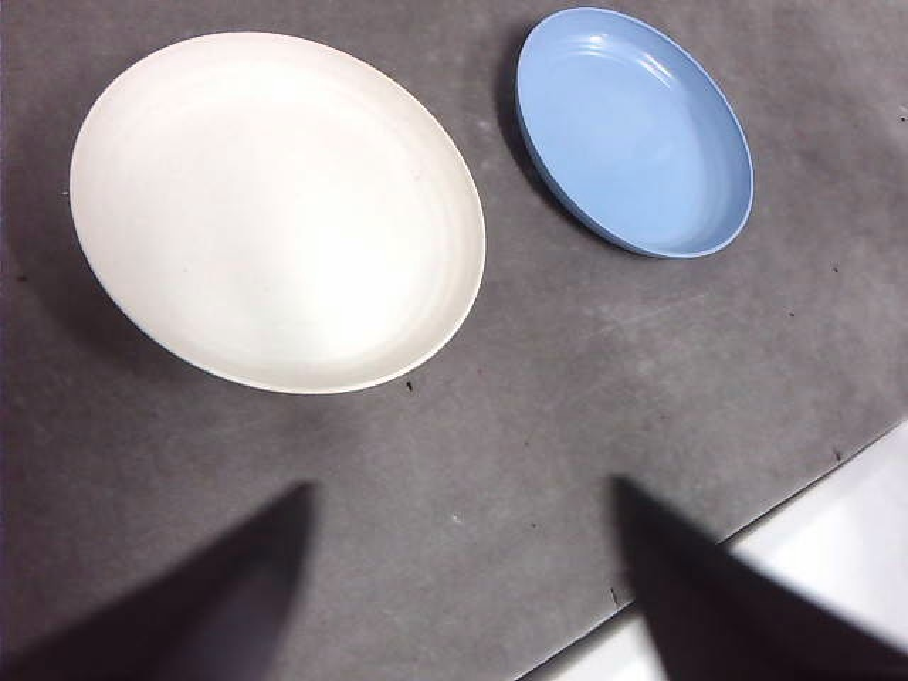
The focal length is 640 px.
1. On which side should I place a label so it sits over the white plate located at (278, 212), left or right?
left
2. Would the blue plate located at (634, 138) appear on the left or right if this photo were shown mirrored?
left
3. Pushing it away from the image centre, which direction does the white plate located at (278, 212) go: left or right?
left
